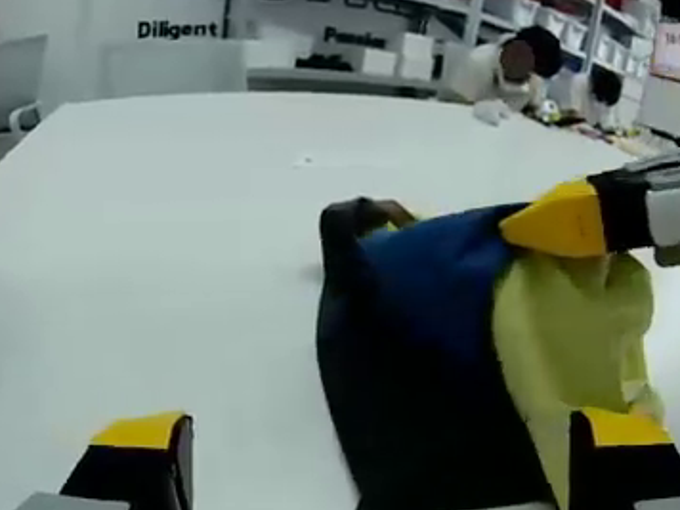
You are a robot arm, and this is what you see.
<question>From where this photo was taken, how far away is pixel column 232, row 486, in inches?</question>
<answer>~6 in</answer>
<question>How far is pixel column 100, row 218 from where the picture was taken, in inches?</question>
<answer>~14 in</answer>
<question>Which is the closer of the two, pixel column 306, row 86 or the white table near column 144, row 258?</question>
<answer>The white table near column 144, row 258</answer>
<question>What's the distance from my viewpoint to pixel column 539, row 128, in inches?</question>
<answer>~45 in</answer>
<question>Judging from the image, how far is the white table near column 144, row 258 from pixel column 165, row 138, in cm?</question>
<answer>~36 cm</answer>
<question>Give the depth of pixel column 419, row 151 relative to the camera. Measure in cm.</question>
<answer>~65 cm</answer>
